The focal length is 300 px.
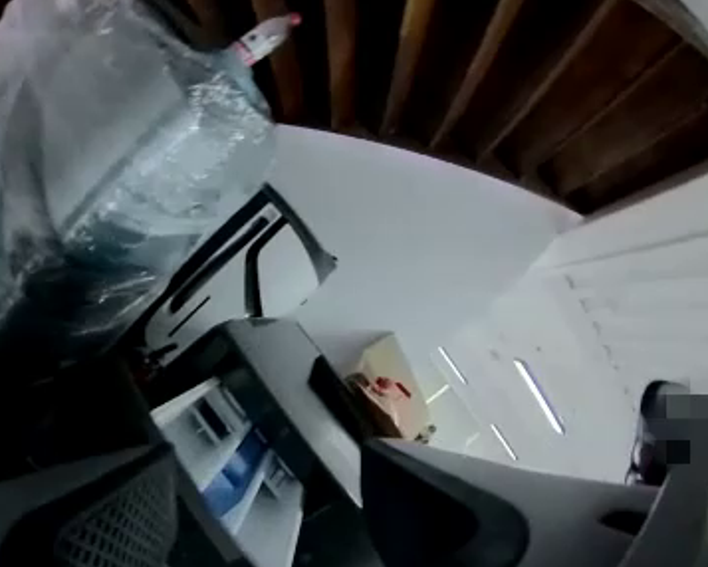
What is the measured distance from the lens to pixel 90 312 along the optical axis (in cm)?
48.1

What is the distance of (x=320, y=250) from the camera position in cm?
120.9

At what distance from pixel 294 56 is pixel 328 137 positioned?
523 millimetres

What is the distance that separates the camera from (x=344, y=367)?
1664 millimetres

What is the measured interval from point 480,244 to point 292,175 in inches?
45.34

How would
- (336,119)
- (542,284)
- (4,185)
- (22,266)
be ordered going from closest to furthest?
(4,185)
(22,266)
(336,119)
(542,284)

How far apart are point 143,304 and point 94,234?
0.372 m

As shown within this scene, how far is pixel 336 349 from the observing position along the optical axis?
166.4cm

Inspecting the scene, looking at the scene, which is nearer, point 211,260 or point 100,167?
point 100,167

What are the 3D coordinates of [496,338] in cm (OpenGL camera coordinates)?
(181.3, -66.3, -377.1)

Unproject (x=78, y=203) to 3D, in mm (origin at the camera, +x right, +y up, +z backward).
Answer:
(-397, 128, -316)

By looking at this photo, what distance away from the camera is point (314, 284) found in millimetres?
1236

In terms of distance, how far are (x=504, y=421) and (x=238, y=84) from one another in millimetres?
5791

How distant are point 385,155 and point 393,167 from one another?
3.29 inches

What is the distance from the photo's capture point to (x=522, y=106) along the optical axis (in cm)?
114.4

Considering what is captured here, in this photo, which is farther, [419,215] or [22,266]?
[419,215]

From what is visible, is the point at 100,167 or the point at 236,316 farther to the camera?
the point at 236,316

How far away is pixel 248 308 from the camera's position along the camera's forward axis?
1.070 meters

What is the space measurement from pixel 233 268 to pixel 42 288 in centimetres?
74.2

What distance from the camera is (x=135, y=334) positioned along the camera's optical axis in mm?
963

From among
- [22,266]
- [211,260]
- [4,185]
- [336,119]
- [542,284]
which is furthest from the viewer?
[542,284]

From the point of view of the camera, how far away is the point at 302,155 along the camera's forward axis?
1691 mm

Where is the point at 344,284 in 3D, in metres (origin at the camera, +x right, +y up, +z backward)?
(-0.053, -0.005, -1.684)
